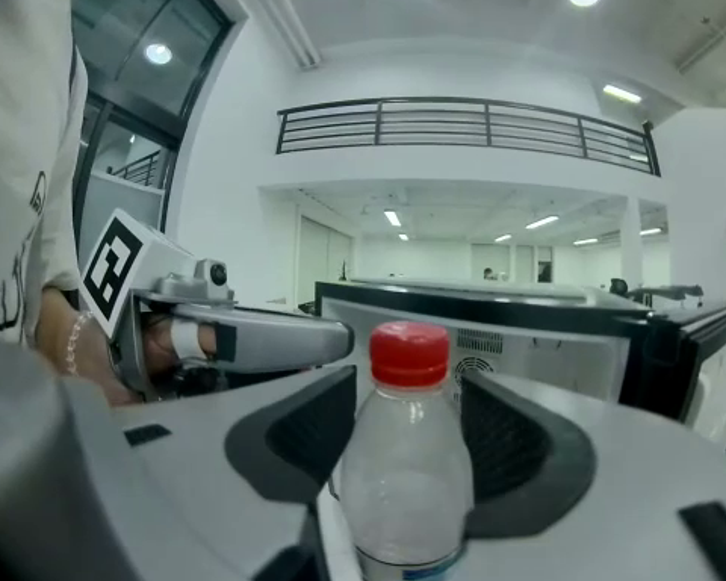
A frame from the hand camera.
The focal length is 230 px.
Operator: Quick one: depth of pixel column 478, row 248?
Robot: 6179 mm
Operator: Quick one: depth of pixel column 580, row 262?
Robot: 4904 mm
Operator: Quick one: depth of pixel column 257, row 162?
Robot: 2913 mm
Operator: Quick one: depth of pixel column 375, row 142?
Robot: 2677 mm
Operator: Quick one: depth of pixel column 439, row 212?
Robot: 4384 mm
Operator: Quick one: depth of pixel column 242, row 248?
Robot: 2996 mm
